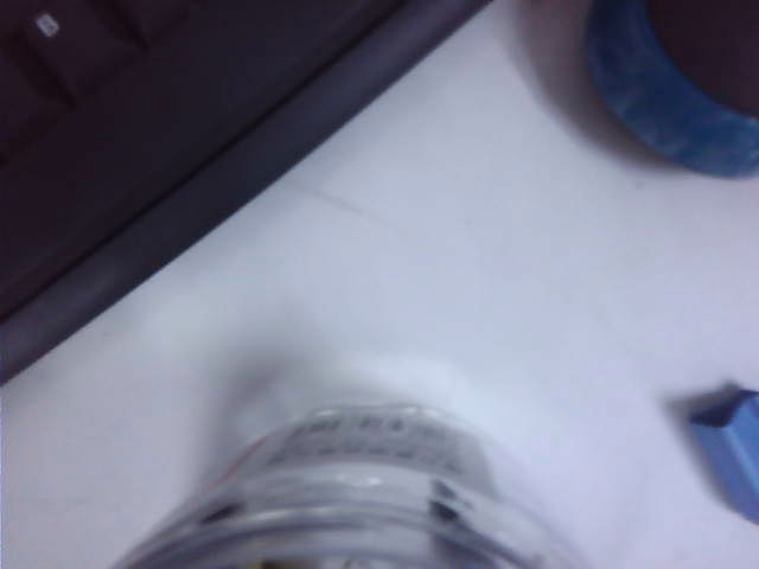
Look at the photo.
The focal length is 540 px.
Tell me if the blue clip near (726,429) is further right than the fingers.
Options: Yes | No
Yes
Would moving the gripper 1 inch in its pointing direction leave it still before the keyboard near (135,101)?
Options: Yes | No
Yes
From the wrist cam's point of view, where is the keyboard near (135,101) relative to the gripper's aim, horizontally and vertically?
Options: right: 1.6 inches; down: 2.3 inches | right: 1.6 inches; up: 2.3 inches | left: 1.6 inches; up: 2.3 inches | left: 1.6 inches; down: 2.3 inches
left: 1.6 inches; up: 2.3 inches
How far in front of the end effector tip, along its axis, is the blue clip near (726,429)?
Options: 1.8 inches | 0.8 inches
0.8 inches
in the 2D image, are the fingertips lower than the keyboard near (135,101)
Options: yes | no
yes
